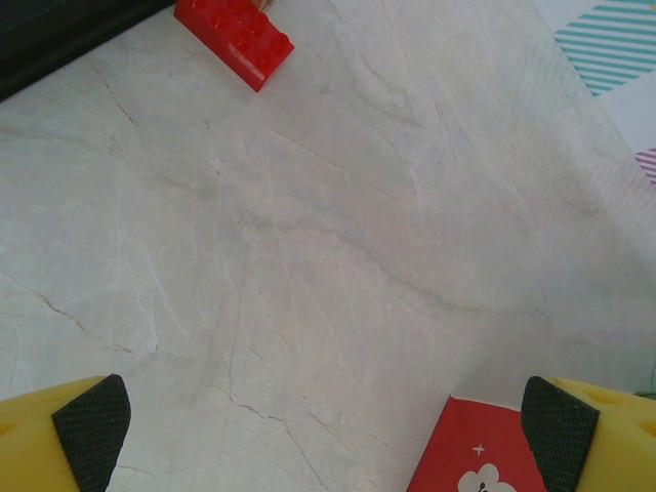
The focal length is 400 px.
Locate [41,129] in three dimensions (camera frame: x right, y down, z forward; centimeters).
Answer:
(-13.7, -5.7, 19.4)

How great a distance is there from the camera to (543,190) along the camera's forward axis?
378 mm

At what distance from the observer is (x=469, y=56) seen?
35.6cm

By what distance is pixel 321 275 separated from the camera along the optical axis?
254 mm

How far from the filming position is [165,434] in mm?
199

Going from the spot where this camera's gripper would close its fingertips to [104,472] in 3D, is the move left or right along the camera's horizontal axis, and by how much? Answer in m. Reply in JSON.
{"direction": "left", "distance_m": 0.047}

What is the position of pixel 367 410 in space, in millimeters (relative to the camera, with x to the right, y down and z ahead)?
(29, 104, 255)

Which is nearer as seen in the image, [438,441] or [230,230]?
[230,230]

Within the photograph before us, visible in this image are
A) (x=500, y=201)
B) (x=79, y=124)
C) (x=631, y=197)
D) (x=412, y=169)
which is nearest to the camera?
(x=79, y=124)

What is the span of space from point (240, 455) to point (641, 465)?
19.5 cm

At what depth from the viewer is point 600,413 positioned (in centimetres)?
7.1

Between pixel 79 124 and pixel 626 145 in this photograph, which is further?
pixel 626 145

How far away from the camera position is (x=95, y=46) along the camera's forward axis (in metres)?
0.210

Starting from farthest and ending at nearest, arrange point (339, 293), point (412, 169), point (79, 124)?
1. point (412, 169)
2. point (339, 293)
3. point (79, 124)

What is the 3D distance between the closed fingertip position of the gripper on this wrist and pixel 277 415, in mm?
149

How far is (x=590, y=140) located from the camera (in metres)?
0.432

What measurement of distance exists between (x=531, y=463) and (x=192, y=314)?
19.5 cm

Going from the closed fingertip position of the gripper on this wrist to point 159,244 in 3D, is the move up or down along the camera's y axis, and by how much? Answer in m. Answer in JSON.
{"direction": "up", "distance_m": 0.037}

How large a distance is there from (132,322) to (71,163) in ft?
0.277

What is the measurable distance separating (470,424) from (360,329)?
0.304ft

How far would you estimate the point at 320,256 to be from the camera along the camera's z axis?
0.838 ft

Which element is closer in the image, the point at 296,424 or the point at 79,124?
the point at 79,124

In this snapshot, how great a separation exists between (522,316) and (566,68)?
284 millimetres

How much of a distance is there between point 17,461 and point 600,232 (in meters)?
0.489

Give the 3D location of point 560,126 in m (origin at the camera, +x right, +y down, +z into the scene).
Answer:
(0.243, -0.123, 0.408)

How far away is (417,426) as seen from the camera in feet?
0.889

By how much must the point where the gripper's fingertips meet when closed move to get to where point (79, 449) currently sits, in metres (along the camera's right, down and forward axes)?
(-0.048, 0.004, -0.016)
